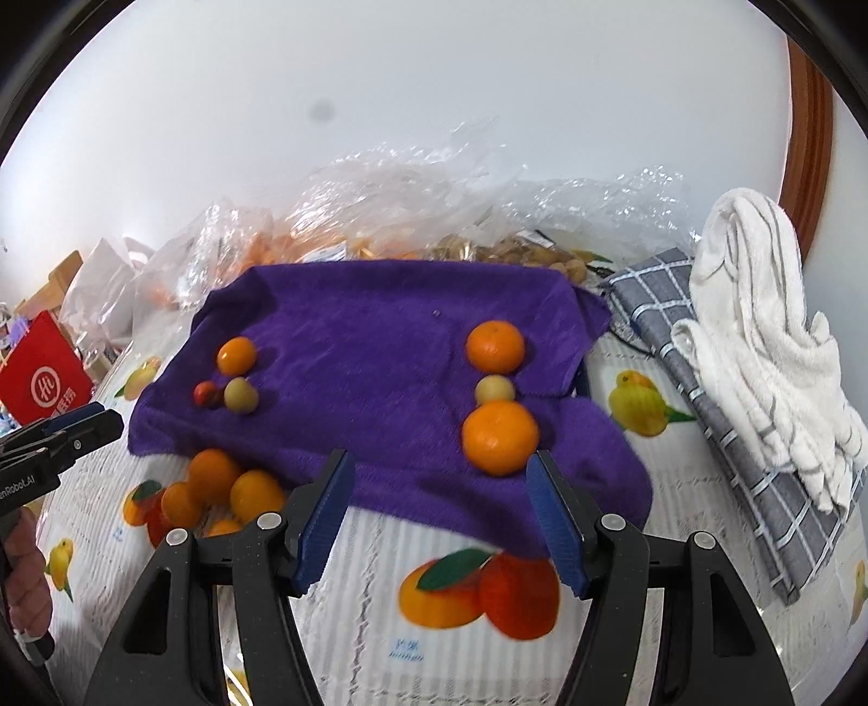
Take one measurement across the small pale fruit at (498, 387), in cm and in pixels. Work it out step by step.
Actual size ≈ 2.5 cm
Opposite edges: (474, 391), (513, 386)
Size in pixels = √((513 - 474)² + (391 - 386)²) = 39 px
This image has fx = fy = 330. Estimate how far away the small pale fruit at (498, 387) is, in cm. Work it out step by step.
Distance from the camera = focal length × actual size / size in pixels = 330 × 2.5 / 39 = 21.2 cm
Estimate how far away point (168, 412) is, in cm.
20.0
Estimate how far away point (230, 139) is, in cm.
30.9
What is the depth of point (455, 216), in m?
0.296
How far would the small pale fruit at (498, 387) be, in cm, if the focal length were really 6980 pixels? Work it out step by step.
Distance from the camera = focal length × actual size / size in pixels = 6980 × 2.5 / 39 = 447.4 cm
